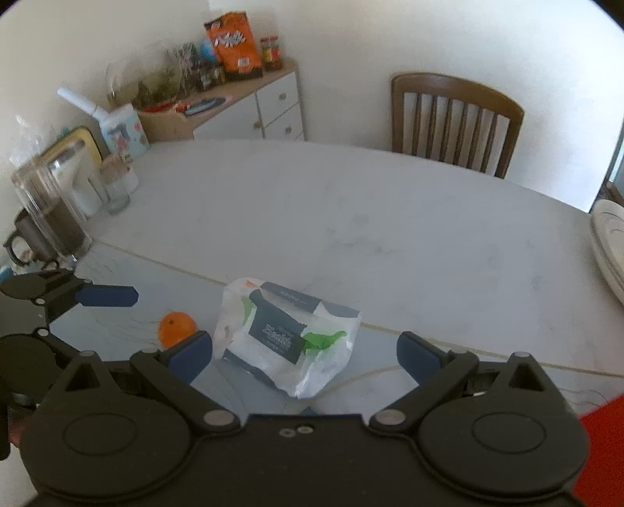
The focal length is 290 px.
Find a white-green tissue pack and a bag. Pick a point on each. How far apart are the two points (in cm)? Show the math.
White-green tissue pack: at (291, 338), depth ~ 19.3 cm
Bag: at (230, 36), depth ~ 69.3 cm
Difference across the image ~ 82.4 cm
Depth difference = 69.3 - 19.3 = 50.0 cm
Total distance = sqrt(difference across the image**2 + depth difference**2) = sqrt(82.4**2 + 50.0**2) = 96.4 cm
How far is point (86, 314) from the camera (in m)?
0.280
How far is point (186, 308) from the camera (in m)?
0.275
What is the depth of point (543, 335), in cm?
20.4
